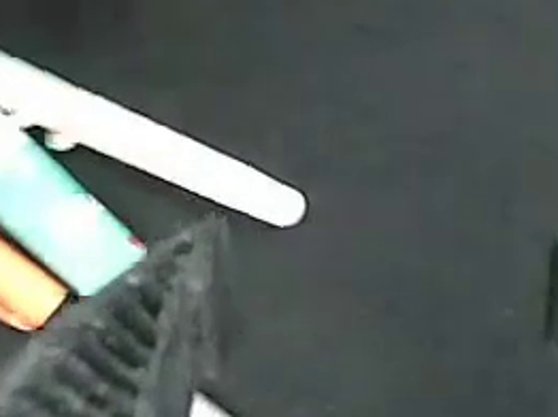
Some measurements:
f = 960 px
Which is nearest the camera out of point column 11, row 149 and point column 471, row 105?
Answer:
The closer one is point column 11, row 149.
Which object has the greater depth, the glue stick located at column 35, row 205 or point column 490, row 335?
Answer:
Point column 490, row 335 sits farther back.
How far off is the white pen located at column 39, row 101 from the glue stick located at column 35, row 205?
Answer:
Around 0.028 m.
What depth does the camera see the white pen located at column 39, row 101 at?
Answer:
Roughly 0.261 m from the viewpoint.
